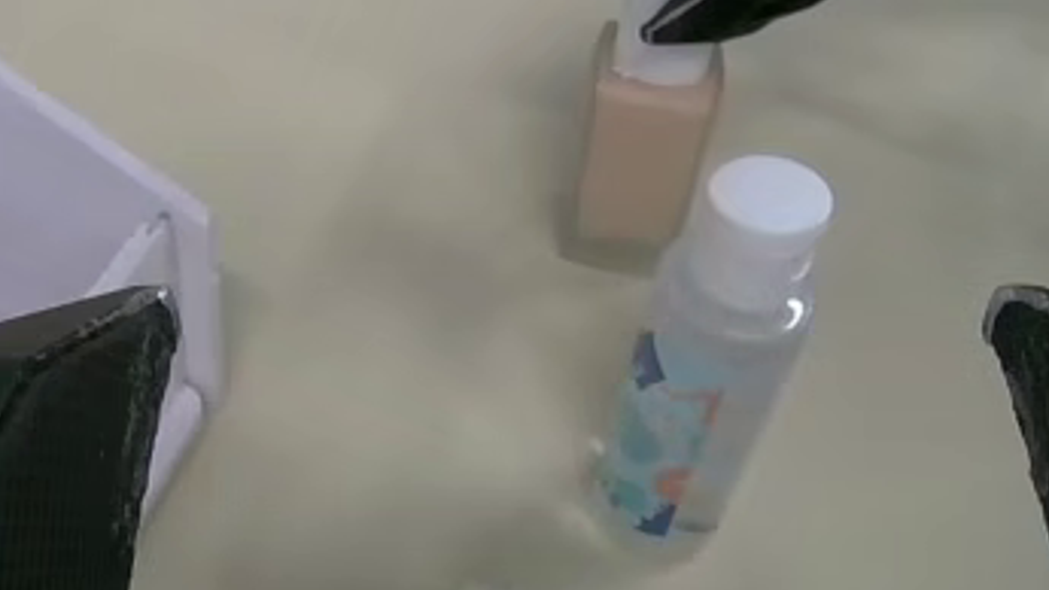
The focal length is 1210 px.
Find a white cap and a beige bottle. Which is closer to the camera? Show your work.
White cap: pixel (761, 214), depth ≈ 22.4 cm
Beige bottle: pixel (652, 92), depth ≈ 31.2 cm
Depths: 22.4 < 31.2
Closer: white cap
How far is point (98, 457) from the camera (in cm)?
8.3
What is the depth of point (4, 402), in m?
0.071
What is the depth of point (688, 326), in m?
0.238
